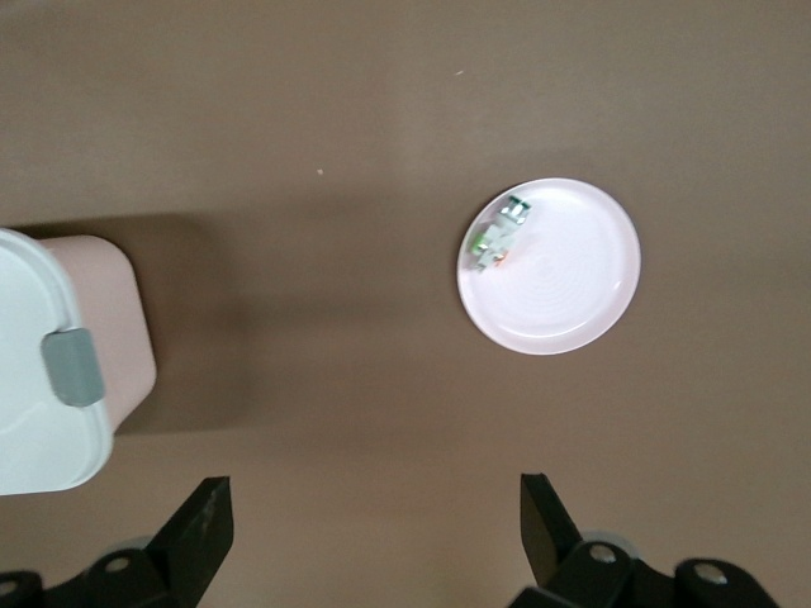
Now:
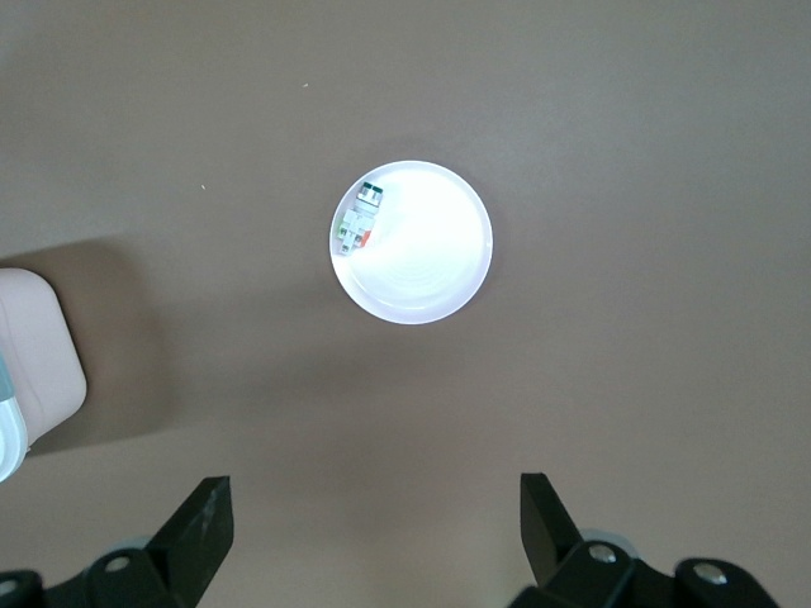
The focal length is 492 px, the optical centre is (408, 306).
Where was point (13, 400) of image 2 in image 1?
[102, 401]
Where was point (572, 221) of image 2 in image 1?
[723, 266]
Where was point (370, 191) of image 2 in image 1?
[517, 207]
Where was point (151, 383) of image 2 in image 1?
[228, 377]
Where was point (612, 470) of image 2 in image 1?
[702, 521]
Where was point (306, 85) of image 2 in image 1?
[460, 72]
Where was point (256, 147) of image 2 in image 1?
[390, 135]
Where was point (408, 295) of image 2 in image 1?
[531, 322]
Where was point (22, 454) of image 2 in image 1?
[104, 458]
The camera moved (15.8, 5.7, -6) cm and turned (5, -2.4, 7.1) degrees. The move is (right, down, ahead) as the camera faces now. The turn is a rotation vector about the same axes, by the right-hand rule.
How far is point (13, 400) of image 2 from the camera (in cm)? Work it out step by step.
Match in image 1: (102, 401)
Lens distortion: small
Corrected for the turn = (102, 401) rotated by (-5, 2.4, -7.1) degrees = (140, 480)
Disparity in x = 140 - 13 = 127 px
Pixels from centre = 140 - 408 = -268 px
Depth = (focal length * move right - pixels from centre * move ahead) / disparity = (492 * 15.8 - (-268) * (-6)) / 127 = (7773.6 - 1608) / 127 = 6165.6 / 127 = 48.5 cm
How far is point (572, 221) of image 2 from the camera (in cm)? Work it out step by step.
Match in image 1: (723, 266)
Lens distortion: small
Corrected for the turn = (723, 266) rotated by (-5, 2.4, -7.1) degrees = (746, 268)
Disparity in x = 746 - 572 = 174 px
Pixels from centre = 746 - 408 = 338 px
Depth = (focal length * move right - pixels from centre * move ahead) / disparity = (492 * 15.8 - 338 * (-6)) / 174 = (7773.6 - (-2028)) / 174 = 9801.6 / 174 = 56.3 cm
